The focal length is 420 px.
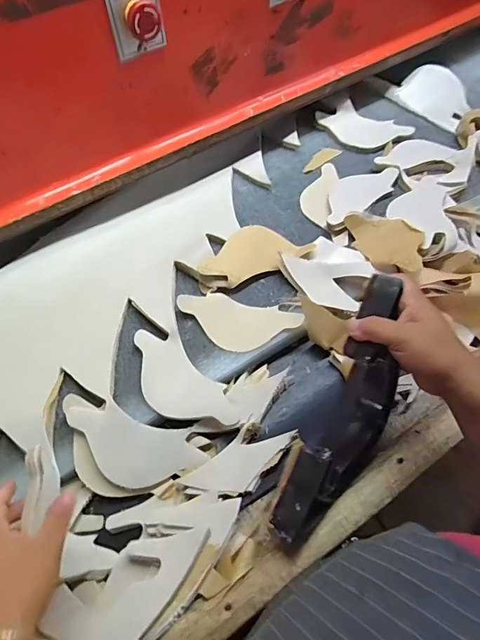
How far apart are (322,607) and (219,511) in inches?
6.18

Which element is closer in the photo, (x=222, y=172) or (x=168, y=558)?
(x=168, y=558)

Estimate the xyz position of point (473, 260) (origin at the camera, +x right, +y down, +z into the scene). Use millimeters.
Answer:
(322, -83, 585)

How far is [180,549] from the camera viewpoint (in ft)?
1.395

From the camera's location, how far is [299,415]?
548mm

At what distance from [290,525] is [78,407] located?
0.263 meters

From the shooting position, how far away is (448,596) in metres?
0.220

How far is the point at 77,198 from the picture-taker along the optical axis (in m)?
0.575

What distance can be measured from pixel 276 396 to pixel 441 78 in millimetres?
647

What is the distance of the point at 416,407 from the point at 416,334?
0.184m

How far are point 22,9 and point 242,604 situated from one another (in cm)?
60.1

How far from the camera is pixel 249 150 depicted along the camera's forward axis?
703 millimetres

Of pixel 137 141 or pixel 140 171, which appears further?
pixel 137 141

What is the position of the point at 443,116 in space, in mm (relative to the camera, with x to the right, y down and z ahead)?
(365, -365, 762)

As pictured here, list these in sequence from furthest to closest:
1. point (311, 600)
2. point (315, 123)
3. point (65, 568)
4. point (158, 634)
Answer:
point (315, 123), point (65, 568), point (158, 634), point (311, 600)

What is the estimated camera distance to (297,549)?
0.418m

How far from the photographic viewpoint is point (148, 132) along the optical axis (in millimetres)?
644

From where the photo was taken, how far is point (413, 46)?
28.90 inches

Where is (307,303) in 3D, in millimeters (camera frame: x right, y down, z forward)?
(88, -21, 550)

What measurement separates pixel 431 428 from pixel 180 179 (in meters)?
0.515

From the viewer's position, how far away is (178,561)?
0.416 m

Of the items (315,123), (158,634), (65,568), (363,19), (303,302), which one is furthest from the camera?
(315,123)
